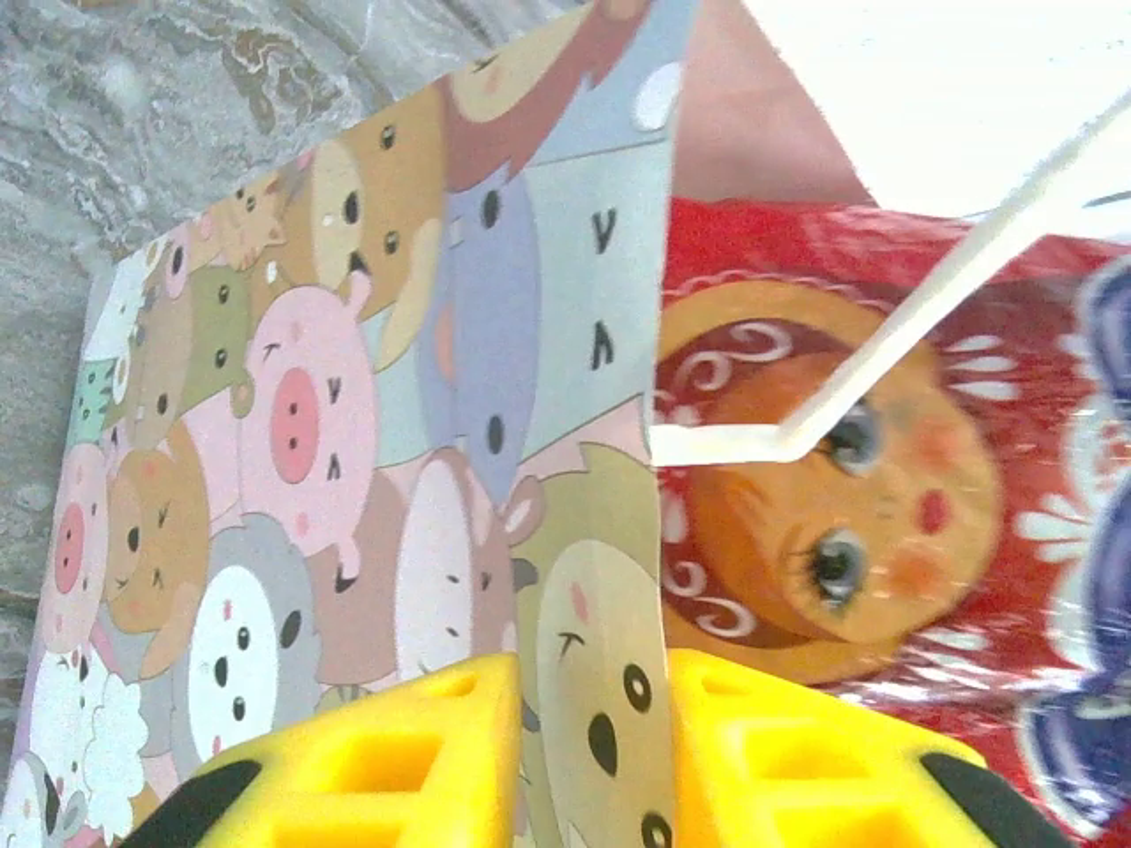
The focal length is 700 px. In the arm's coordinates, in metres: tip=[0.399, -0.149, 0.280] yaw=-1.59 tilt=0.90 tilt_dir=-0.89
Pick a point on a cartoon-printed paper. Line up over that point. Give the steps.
Cartoon-printed paper: at (359, 472)
Going straight down, the gripper lands at: (583, 685)
Error right in the image ≈ -0.007 m
Error up in the image ≈ 0.029 m
Image right, in the arm's axes = (cos(yaw), sin(yaw)) = (cos(-1.59), sin(-1.59)) = (-0.019, -1.000)
Image up, in the arm's axes = (-sin(yaw), cos(yaw)) = (1.000, -0.019)
Move = error right · image right + error up · image up = -0.007 · (-0.019, -1.000) + 0.029 · (1.000, -0.019) = (0.029, 0.006) m
New position = tip + move = (0.399, -0.149) + (0.029, 0.006) = (0.428, -0.143) m
Distance to move = √(0.029² + 0.006²) = 0.030 m
Lined up already (within 0.02 m)? 0.030 ≥ 0.02, so no
